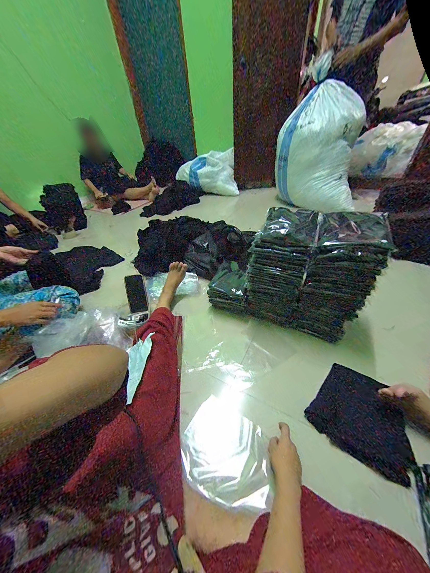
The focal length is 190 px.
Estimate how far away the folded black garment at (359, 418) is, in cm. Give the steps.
Opposite edges: (313, 399), (416, 464)
Real size ≈ 32.2 cm
Size in pixels = √((416 − 313)² + (464 − 399)²) = 122 px
Depth = focal length × real size ÷ size in pixels = 190 × 32.2 ÷ 122 = 50.1 cm
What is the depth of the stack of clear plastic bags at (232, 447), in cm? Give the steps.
Opposite edges: (225, 403), (225, 509)
Real size ≈ 26.6 cm
Size in pixels = 509 − 403 = 106 px
Depth = focal length × real size ÷ size in pixels = 190 × 26.6 ÷ 106 = 47.7 cm
